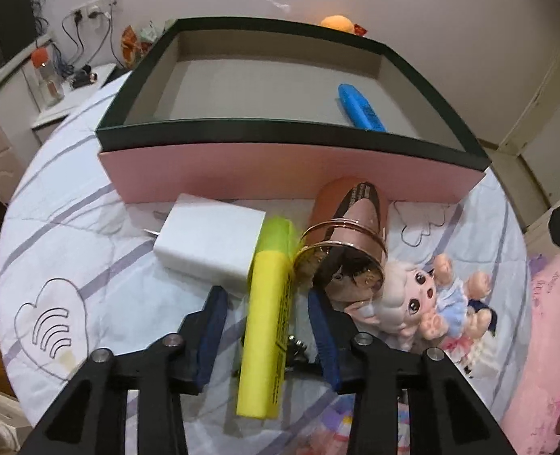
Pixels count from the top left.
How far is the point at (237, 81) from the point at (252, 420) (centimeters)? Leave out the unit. 27.9
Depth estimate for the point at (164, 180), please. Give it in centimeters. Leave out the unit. 12.9
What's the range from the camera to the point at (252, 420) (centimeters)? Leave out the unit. 9.3
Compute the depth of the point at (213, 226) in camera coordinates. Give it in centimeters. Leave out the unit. 12.1
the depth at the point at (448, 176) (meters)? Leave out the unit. 0.157
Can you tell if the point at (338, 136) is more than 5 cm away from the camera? Yes
